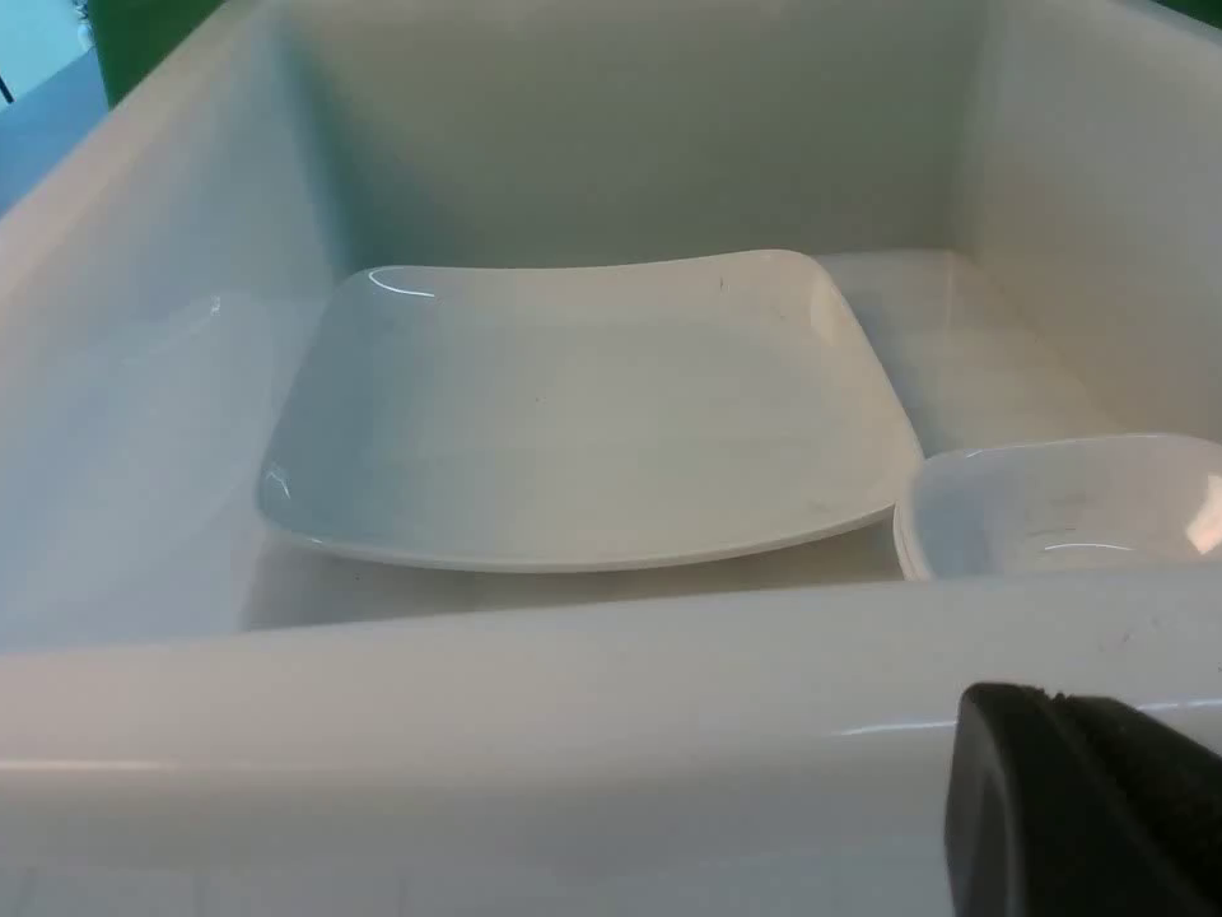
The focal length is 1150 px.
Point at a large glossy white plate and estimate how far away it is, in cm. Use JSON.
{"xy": [574, 418], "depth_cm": 46.6}
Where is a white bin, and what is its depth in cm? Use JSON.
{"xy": [1111, 208], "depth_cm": 43.9}
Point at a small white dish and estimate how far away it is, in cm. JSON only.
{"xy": [1146, 498], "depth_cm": 36.0}
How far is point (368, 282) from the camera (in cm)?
56.2
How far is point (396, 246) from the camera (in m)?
0.605
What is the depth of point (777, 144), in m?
0.585
